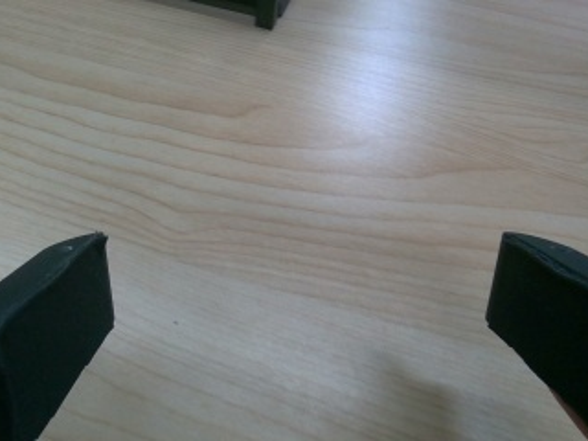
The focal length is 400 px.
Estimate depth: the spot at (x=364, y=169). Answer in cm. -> The spot at (x=364, y=169) lies at roughly 16.1 centimeters from the camera.
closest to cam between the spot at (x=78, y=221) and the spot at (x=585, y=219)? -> Of the spot at (x=78, y=221) and the spot at (x=585, y=219), the camera is closer to the spot at (x=78, y=221).
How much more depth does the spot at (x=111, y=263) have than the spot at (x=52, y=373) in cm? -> The distance from the camera to the spot at (x=111, y=263) exceeds that to the spot at (x=52, y=373) by 5.6 centimeters.
